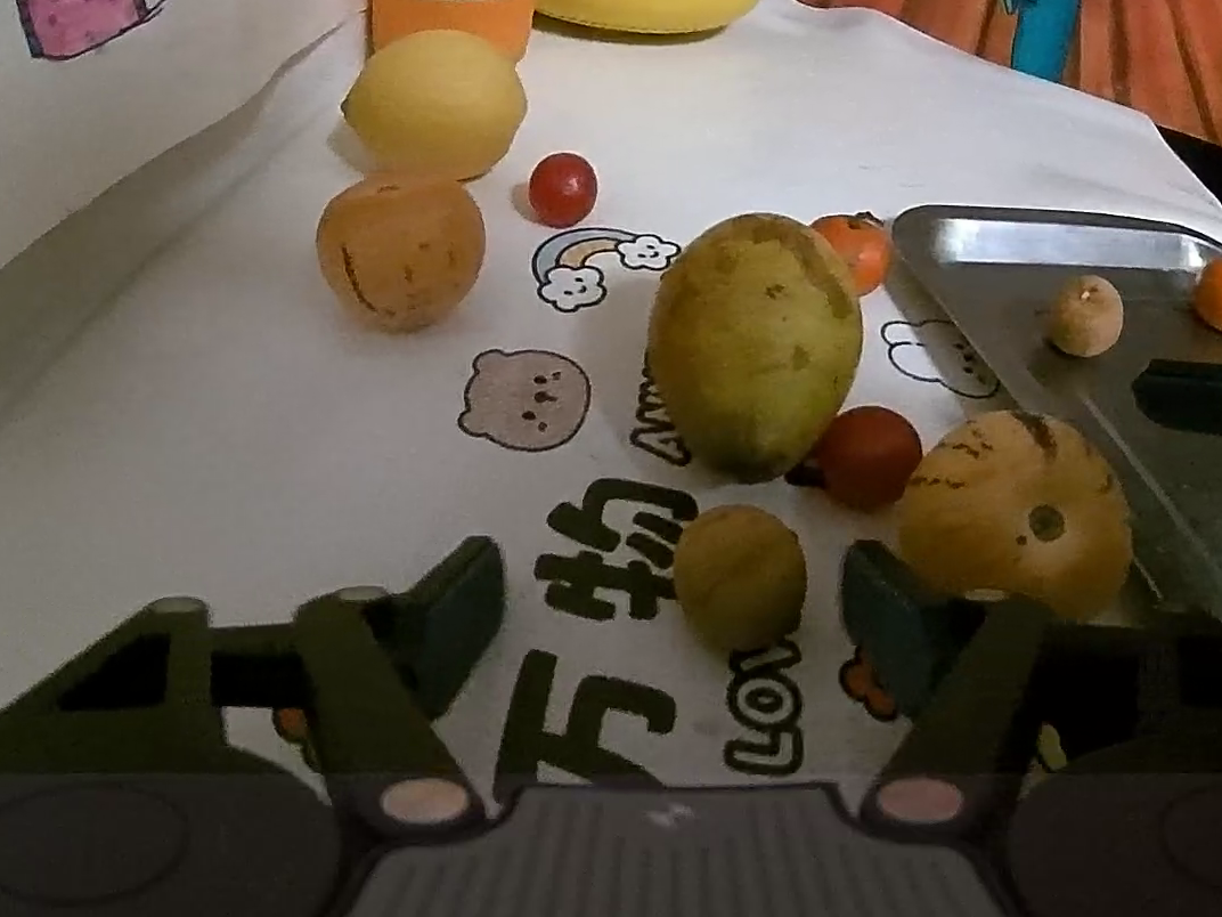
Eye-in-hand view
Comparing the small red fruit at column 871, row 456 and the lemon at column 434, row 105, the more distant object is the lemon.
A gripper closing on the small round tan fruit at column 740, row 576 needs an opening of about 0.026 meters.
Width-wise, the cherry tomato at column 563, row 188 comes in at 0.024 meters.
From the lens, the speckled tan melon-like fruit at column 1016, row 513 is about 0.156 meters away.
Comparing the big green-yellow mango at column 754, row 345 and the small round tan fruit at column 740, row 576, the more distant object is the big green-yellow mango.
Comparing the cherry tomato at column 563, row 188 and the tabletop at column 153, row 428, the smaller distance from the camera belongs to the tabletop.
